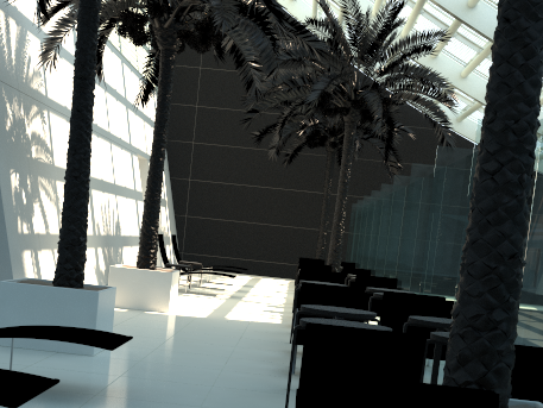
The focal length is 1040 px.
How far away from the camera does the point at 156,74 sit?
18308mm

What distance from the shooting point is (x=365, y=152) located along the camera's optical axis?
35357 mm

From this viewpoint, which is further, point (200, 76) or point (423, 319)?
point (200, 76)

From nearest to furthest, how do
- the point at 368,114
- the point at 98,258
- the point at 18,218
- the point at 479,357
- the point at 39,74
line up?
the point at 479,357, the point at 18,218, the point at 39,74, the point at 98,258, the point at 368,114

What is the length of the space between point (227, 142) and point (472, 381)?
30895 millimetres

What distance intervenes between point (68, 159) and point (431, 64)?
19340 mm

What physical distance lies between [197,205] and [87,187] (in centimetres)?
2464

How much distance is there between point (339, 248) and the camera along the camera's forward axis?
2382 centimetres

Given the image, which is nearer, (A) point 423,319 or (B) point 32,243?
(A) point 423,319

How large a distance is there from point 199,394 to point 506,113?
4.39 m

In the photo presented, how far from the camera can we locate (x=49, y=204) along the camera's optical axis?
17449 millimetres

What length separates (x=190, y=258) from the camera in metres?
35.4

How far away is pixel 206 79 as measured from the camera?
35.6 meters

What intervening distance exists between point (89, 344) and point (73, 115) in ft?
13.1

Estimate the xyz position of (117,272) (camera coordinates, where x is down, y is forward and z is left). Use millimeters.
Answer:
(1081, 16221, 2430)

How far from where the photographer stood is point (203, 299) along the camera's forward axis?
804 inches

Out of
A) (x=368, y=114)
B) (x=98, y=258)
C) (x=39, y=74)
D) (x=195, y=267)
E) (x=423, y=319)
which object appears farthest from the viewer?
(x=195, y=267)

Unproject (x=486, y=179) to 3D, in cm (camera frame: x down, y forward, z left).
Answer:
(-11, 492, -99)

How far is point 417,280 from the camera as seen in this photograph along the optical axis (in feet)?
51.5

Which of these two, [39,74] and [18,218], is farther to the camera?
[39,74]

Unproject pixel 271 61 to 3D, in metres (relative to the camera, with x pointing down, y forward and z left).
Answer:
(-2.08, 15.94, 0.01)

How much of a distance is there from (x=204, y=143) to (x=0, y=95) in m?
20.2

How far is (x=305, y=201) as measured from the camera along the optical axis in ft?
116
